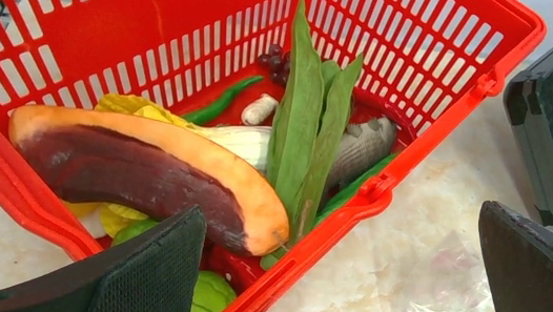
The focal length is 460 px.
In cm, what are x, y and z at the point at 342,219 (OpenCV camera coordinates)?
(3.7, 3.5, 25.3)

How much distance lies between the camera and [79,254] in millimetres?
226

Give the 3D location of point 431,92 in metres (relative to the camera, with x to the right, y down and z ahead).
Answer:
(0.188, -0.076, 0.528)

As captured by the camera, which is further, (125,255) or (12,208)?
(12,208)

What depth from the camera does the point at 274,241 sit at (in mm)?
381

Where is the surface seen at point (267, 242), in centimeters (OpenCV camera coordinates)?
(-0.6, 7.1, 37.9)

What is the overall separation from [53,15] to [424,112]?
404mm

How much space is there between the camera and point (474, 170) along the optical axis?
60.7 centimetres

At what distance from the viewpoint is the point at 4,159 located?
253mm

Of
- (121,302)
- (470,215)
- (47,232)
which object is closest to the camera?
(121,302)

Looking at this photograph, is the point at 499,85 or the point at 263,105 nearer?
the point at 499,85

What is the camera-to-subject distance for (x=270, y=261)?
0.395m

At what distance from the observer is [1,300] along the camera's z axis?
8.3 cm

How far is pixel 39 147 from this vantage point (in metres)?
0.409

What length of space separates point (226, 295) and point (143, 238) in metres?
0.302

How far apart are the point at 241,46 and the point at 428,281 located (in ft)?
1.204

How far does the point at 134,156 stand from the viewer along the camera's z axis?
408 millimetres

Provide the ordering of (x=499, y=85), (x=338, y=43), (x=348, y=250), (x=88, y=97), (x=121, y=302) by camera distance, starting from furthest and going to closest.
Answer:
(x=338, y=43) → (x=348, y=250) → (x=88, y=97) → (x=499, y=85) → (x=121, y=302)

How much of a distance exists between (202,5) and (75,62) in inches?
5.61

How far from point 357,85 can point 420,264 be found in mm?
250

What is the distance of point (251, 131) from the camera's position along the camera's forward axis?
489 mm

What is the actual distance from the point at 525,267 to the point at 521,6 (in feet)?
1.335

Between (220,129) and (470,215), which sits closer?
(220,129)
